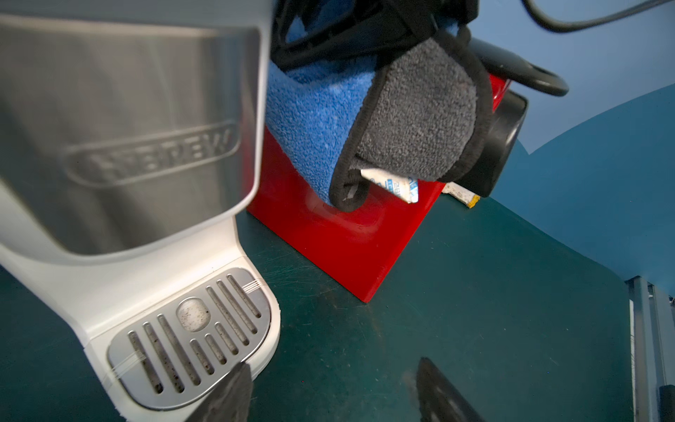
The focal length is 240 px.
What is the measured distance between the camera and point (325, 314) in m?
0.21

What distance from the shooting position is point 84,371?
155 mm

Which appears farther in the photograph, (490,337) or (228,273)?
(490,337)

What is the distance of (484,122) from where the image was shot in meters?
0.11

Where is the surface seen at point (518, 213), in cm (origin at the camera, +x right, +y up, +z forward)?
(30.4, 0.2, 39.1)

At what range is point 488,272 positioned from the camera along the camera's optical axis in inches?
11.43

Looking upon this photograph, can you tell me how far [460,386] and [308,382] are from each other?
0.427 feet

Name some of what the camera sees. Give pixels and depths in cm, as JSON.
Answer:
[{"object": "blue cloth", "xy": [314, 120], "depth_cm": 12.3}]

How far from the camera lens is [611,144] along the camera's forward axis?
0.32 m

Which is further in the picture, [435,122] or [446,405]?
[435,122]

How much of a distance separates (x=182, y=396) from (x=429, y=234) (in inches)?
11.10

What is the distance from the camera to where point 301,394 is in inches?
6.76

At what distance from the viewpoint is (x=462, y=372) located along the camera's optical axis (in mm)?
208

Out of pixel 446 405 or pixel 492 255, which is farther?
pixel 492 255

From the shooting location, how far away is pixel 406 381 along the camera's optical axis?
0.633ft

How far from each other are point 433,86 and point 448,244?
240mm

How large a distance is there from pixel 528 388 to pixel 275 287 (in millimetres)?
246

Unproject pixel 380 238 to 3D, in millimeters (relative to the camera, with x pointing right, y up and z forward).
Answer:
(37, -18, 192)
